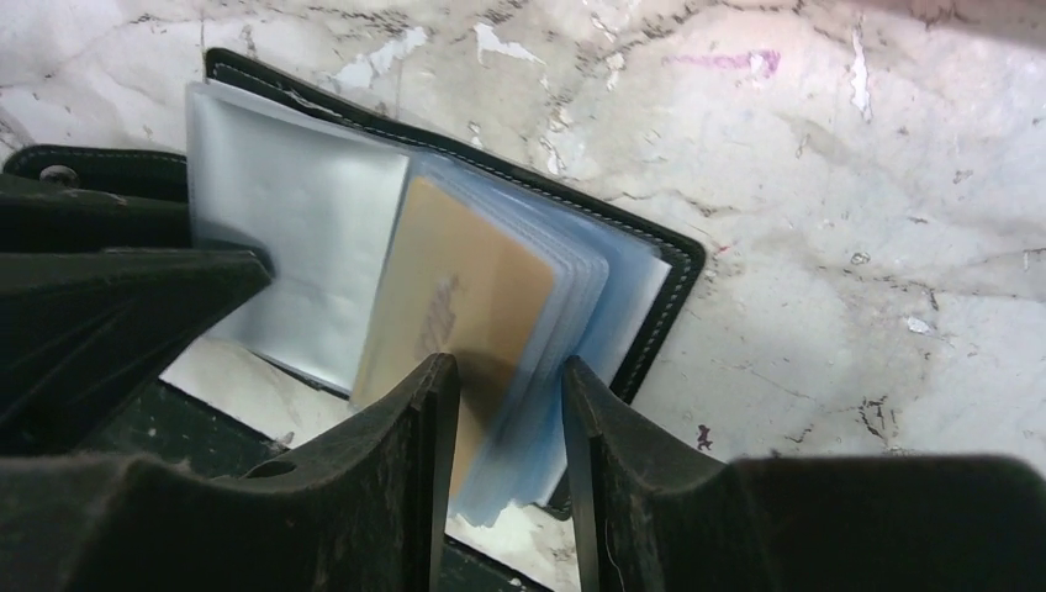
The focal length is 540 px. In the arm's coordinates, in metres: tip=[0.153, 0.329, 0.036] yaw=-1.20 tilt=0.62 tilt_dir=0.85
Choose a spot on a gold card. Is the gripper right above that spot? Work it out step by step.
Gold card: pixel (461, 289)
Going straight down, the gripper lands at: (507, 366)
Gap right in the image ≈ -0.013 m
Gap up in the image ≈ 0.021 m
Image right, in the arm's axes = (cos(yaw), sin(yaw)) = (cos(-1.20), sin(-1.20)) = (0.362, -0.932)
Image up, in the arm's axes = (-sin(yaw), cos(yaw)) = (0.932, 0.362)
Move = gap right * image right + gap up * image up = -0.013 * (0.362, -0.932) + 0.021 * (0.932, 0.362) = (0.015, 0.020) m
Target = tip + move = (0.153, 0.329) + (0.015, 0.020) = (0.168, 0.349) m
Distance to move = sqrt(0.015^2 + 0.020^2) = 0.025 m
Lined up (within 0.02 m)? 0.025 >= 0.02, so no
